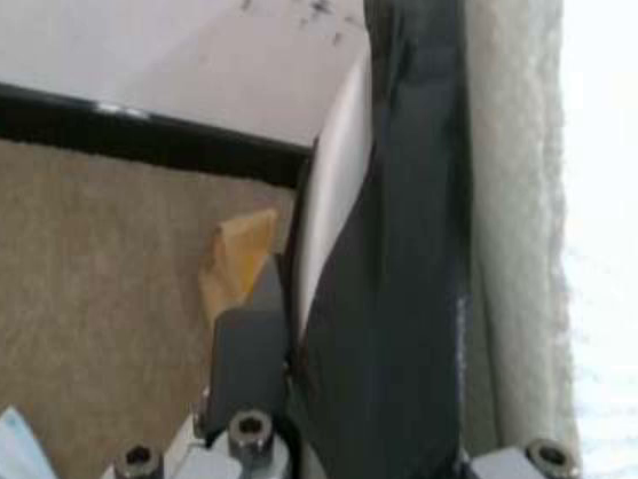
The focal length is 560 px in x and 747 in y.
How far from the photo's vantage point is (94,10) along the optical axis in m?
0.508

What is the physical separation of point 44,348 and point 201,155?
0.884 feet

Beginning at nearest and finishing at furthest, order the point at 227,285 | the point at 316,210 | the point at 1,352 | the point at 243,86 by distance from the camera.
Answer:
the point at 316,210 < the point at 1,352 < the point at 227,285 < the point at 243,86

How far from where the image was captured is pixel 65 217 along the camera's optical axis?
565 millimetres

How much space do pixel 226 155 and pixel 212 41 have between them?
0.461 ft

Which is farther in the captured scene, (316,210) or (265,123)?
(265,123)

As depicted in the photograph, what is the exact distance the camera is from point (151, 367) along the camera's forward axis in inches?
22.10

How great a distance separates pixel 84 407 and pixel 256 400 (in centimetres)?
45.3

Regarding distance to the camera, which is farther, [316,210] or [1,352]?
[1,352]

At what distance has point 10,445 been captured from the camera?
40.7 cm

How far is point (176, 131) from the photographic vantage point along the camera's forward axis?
649 mm

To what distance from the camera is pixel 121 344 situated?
55.0cm

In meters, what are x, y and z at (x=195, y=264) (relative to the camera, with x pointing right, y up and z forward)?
(-0.146, -0.022, 0.652)

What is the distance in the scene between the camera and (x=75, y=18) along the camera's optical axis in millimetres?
506

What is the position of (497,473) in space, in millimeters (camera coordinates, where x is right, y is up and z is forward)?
(26, -26, 86)

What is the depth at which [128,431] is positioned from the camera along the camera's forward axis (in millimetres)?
516

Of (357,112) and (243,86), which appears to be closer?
(357,112)

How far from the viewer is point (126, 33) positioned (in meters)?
0.540

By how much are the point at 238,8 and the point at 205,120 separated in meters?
0.129

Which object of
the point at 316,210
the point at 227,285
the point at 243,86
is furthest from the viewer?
the point at 243,86

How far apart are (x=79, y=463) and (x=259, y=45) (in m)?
0.367

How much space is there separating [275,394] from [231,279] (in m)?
0.481

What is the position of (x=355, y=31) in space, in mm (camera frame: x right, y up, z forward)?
(39, 174, 659)
